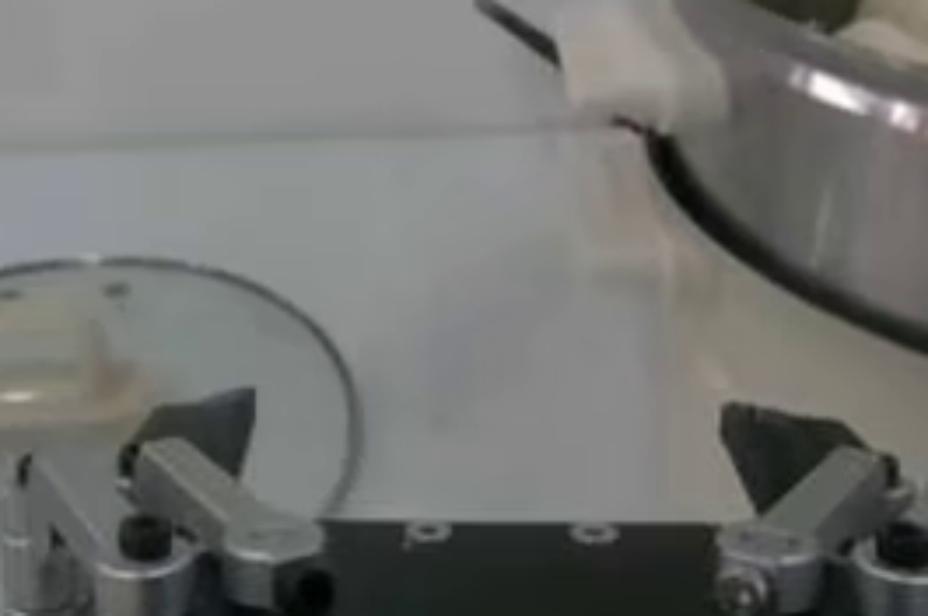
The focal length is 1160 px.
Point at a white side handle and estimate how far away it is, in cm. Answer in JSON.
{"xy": [646, 75], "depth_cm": 32.4}
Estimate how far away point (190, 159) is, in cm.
71.3
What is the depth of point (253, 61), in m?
0.706
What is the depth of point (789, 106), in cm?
29.4
